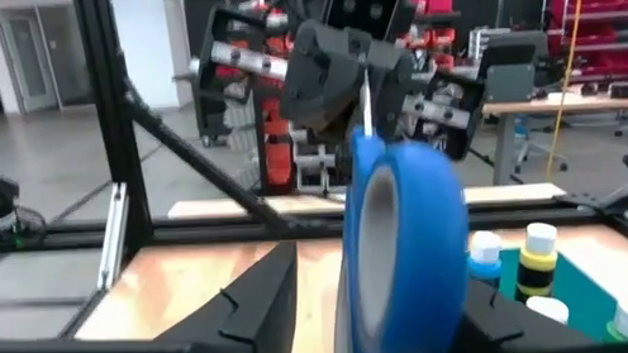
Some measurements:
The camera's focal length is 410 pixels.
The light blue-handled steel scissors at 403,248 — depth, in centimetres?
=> 6.0
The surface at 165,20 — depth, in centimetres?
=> 457.9
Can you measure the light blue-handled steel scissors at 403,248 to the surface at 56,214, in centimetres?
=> 318.2
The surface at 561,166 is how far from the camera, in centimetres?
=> 310.4
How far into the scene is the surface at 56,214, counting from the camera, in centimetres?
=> 270.1
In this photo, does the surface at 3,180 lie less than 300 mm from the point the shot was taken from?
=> No.
